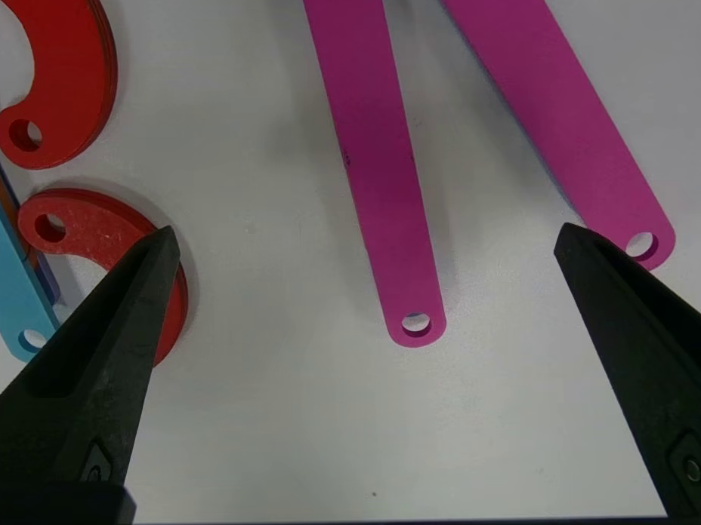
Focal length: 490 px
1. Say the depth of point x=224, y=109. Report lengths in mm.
143 millimeters
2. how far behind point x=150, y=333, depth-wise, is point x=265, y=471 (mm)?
100 millimeters
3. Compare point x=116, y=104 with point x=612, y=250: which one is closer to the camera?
point x=612, y=250
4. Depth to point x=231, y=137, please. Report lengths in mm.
147 millimeters
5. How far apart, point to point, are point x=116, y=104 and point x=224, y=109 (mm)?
32 millimeters
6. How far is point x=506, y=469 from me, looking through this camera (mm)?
202 millimeters
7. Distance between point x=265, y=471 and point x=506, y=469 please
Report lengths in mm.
100 millimeters
